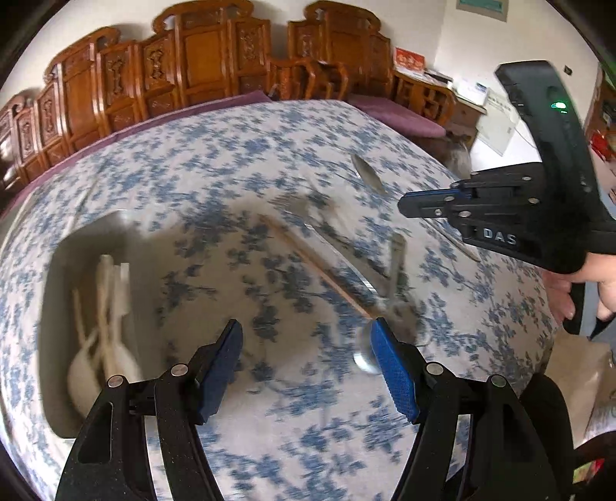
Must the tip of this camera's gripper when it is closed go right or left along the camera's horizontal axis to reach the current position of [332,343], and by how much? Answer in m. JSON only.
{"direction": "right", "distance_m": 0.020}

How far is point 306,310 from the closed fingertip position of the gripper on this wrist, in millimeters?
70

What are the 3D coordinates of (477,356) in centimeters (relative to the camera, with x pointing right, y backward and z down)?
(17.1, -17.8, 9.4)

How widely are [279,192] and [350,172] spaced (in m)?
0.122

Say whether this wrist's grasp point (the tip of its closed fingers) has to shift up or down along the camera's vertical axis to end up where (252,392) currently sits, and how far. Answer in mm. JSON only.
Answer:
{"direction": "down", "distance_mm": 62}

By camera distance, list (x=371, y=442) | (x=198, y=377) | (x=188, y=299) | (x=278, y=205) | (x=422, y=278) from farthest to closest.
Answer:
(x=278, y=205) → (x=422, y=278) → (x=188, y=299) → (x=371, y=442) → (x=198, y=377)

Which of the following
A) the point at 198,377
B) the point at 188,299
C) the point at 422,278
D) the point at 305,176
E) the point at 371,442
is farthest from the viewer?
the point at 305,176

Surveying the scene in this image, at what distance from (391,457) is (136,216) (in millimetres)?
381

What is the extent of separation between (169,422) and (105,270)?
0.731 ft

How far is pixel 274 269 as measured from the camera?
222 millimetres

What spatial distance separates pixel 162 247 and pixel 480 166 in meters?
1.938

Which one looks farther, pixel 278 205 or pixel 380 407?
pixel 278 205

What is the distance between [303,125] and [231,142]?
166mm

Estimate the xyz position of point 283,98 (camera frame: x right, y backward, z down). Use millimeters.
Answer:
(-105, -850, -715)

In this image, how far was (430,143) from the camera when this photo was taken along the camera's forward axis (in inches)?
36.80

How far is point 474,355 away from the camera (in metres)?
0.179

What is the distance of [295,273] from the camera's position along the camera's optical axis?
22.2 centimetres

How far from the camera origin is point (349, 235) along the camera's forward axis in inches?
10.16

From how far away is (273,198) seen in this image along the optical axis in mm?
286

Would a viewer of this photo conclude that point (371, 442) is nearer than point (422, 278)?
Yes

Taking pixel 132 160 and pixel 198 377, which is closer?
pixel 198 377

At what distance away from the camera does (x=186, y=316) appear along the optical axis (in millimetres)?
184

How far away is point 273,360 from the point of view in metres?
0.171

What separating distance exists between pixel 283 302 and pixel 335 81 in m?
0.908

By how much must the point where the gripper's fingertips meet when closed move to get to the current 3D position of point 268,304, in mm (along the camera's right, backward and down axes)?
(-33, -70, 2)

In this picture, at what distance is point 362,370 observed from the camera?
0.561 ft

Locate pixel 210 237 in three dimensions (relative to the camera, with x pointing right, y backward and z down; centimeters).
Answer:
(-10.5, -24.0, -2.7)
